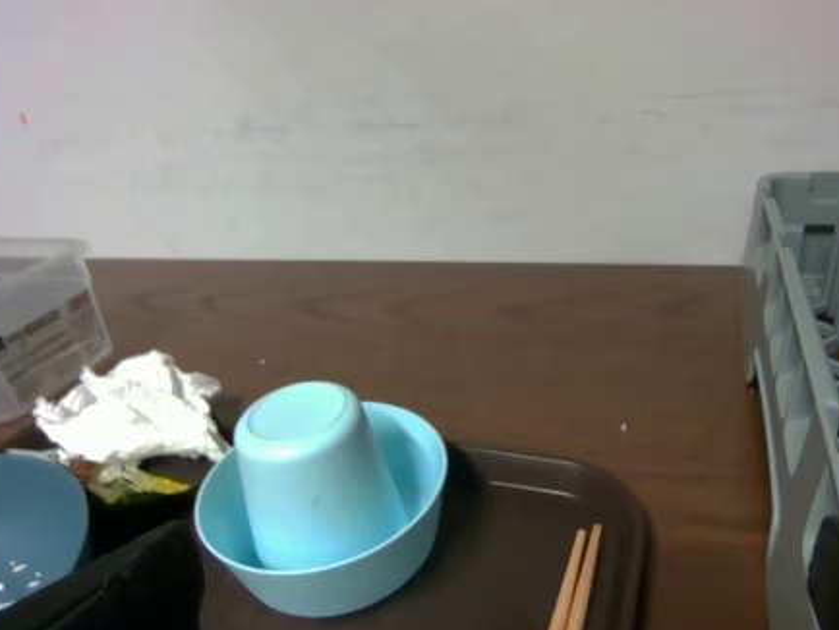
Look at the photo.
Which of the tissue at (130,416) or the pale blue-white cup at (323,499) could a straight wire from the camera reach only using the longer length? Return JSON.
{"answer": "the tissue"}

If the pale blue-white cup at (323,499) and the tissue at (130,416) got mixed up and traded places, where would the tissue at (130,416) sit relative to the pale blue-white cup at (323,499) afterward, left or right? Return JSON.
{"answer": "right"}

Scanning the picture right to left like Arabic text, which would you reach first, the tissue at (130,416) or the pale blue-white cup at (323,499)? Return JSON.
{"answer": "the pale blue-white cup"}

